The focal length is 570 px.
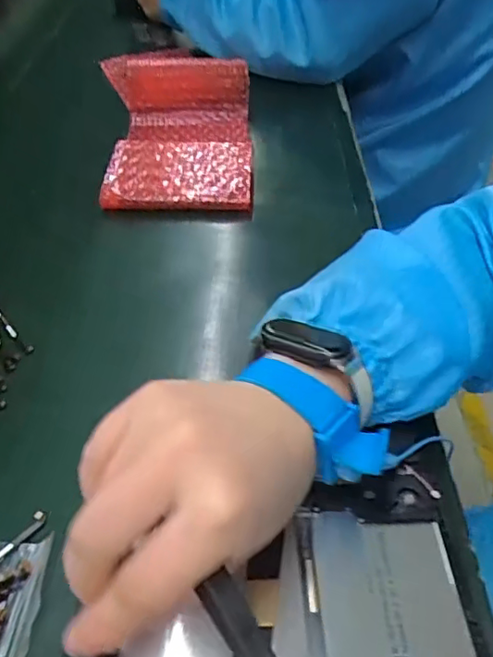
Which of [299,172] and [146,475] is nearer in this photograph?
[146,475]

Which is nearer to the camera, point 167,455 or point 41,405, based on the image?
point 167,455

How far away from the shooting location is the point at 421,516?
25.8 cm

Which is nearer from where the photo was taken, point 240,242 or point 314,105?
point 240,242

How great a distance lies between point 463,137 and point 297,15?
1.010 feet

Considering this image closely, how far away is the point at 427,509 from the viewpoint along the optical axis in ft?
0.852

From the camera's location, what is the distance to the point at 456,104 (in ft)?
2.346

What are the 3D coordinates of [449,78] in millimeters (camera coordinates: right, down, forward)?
(245, -303, 688)

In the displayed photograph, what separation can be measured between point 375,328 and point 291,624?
130 mm

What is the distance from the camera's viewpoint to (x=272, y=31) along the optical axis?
62.3 centimetres

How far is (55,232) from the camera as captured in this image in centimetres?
47.1

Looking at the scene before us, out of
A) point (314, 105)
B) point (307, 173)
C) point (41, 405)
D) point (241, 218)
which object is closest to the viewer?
point (41, 405)

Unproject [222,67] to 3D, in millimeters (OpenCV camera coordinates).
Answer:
(-24, -263, 568)

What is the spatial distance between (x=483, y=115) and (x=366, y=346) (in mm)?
647

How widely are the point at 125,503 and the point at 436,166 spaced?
2.475 feet

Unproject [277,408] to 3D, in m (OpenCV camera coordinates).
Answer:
(0.013, 0.032, 0.235)

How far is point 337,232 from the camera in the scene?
462mm

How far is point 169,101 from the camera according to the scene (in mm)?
583

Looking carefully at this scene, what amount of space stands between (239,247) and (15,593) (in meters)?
0.273

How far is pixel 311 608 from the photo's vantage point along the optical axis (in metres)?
0.233

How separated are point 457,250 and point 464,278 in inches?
0.85

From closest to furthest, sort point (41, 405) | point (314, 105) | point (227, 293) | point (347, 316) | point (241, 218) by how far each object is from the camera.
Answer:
point (347, 316)
point (41, 405)
point (227, 293)
point (241, 218)
point (314, 105)

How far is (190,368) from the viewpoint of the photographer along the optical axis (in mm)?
366
